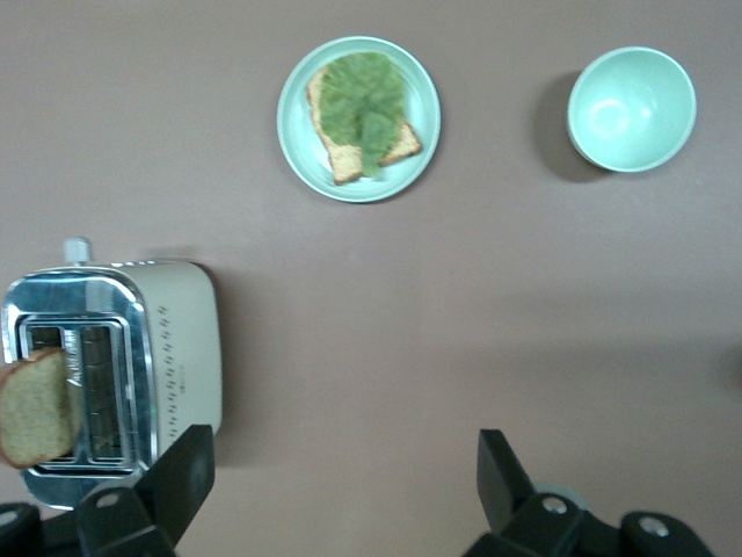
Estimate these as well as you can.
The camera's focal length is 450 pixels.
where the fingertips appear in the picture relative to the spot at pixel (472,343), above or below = below
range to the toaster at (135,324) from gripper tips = 0.350 m
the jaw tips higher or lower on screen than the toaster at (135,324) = lower
